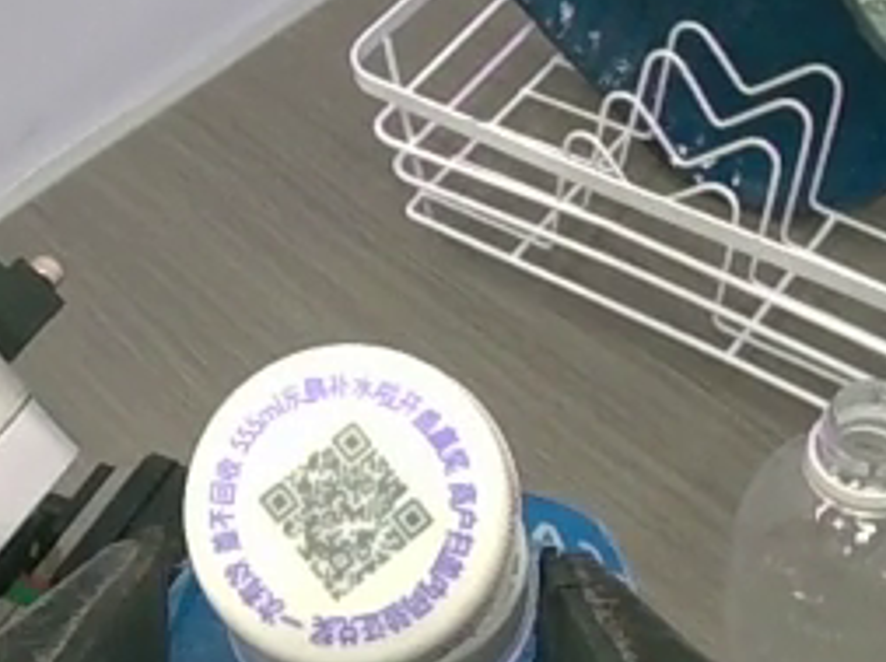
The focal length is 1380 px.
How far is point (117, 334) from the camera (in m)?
0.679
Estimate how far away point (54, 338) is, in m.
0.683
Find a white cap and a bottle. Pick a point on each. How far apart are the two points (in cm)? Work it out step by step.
White cap: at (348, 509), depth ~ 11.8 cm
Bottle: at (845, 558), depth ~ 36.8 cm
Offset in the image plane ~ 13.4 cm
Depth offset = 36.8 - 11.8 = 25.0 cm
Distance = sqrt(offset in the image plane**2 + depth offset**2) = sqrt(13.4**2 + 25.0**2) = 28.4 cm
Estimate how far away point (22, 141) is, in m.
0.812
